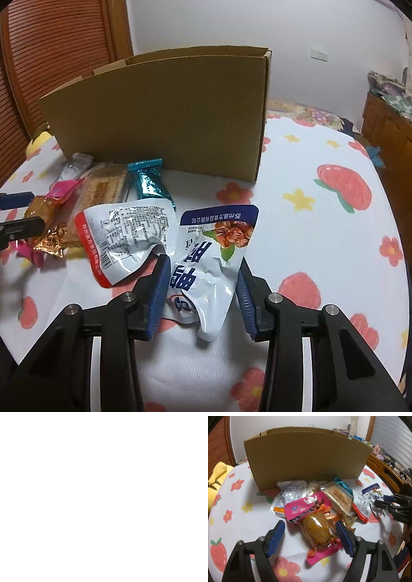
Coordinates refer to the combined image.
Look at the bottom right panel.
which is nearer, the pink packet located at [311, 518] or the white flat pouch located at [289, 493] The pink packet.
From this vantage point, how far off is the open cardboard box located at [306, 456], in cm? 14.7cm.
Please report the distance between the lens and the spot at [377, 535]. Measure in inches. 5.2in.
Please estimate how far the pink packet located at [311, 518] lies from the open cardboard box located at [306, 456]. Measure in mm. 113mm.
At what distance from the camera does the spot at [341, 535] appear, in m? 0.092m.
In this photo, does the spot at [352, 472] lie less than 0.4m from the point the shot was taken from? Yes.
